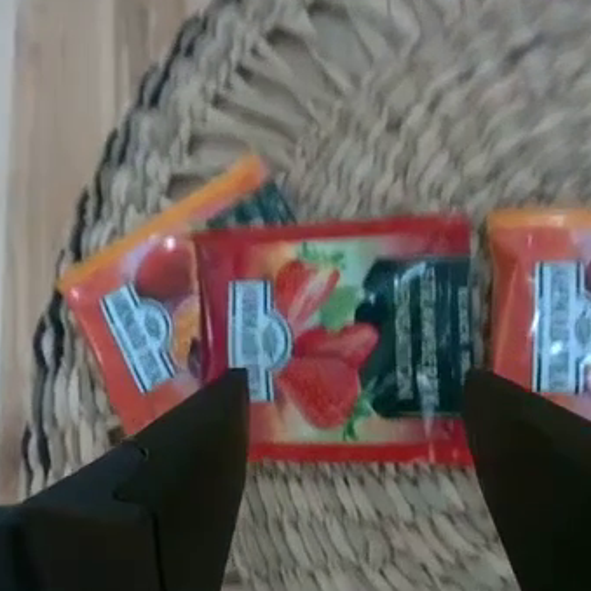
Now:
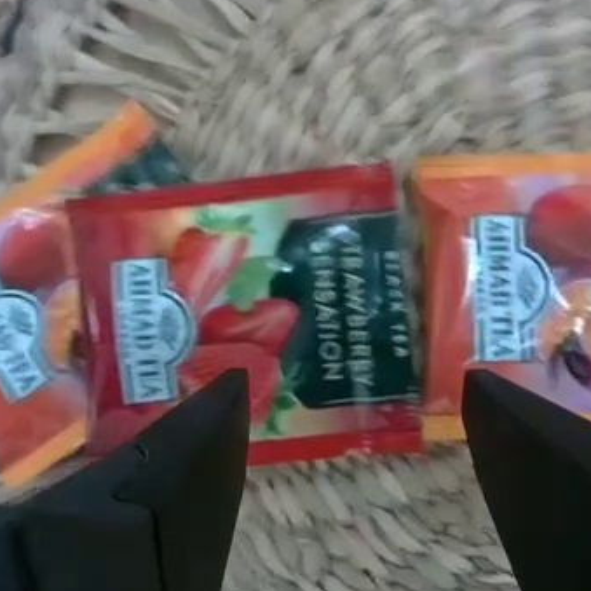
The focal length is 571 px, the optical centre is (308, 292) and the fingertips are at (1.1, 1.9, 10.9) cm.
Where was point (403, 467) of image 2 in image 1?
[461, 477]
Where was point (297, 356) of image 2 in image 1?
[375, 373]
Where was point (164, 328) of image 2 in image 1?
[267, 341]
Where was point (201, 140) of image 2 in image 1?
[306, 184]
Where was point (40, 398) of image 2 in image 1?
[163, 390]
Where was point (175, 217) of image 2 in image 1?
[280, 249]
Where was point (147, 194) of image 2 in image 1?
[258, 230]
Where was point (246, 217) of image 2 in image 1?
[340, 253]
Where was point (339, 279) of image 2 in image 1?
[416, 310]
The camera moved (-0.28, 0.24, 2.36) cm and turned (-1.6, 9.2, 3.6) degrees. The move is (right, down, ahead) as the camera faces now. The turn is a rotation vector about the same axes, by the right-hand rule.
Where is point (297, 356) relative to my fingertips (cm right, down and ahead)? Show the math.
Same point in image 1: (375, 373)
Lens distortion: small, but the shift is too small to rely on once the turn is undone
Depth by eye ≈ 12.4 cm
Right of the camera = (x - centre x) × depth / focal length = (297 - 308) × 12.4 / 571 = -0.2 cm
Down from the camera = (y - centre y) × depth / focal length = (356 - 292) × 12.4 / 571 = 1.4 cm
From the fingertips = (right, down, depth) - fingertips = (-0.2, 1.4, 12.4) - (1.1, 1.9, 10.9) = (-1.3, -0.5, 1.5) cm
Is that point where the fingertips would close? no
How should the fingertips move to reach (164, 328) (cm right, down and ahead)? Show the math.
Same point in image 1: (267, 341)
Lens distortion: small
Without the rotation = (267, 341) rotated by (1.6, -9.2, -3.6) degrees = (176, 331)
Parallax in x = 176 - 164 = 12 px
Pixels from centre = 176 - 308 = -132 px
Depth = (focal length × move right - pixels from centre × move ahead) / parallax = (571 × (-0.28) - (-132) × 2.36) / 12 = (-159.88 - (-311.52)) / 12 = 151.64 / 12 = 12.6 cm
Right of the camera = (x - centre x) × depth / focal length = (164 - 308) × 12.6 / 571 = -3.2 cm
Down from the camera = (y - centre y) × depth / focal length = (328 - 292) × 12.6 / 571 = 0.8 cm
From the fingertips = (right, down, depth) - fingertips = (-3.2, 0.8, 12.6) - (1.1, 1.9, 10.9) = (-4.3, -1.1, 1.7) cm
Is that point where the fingertips would close? no
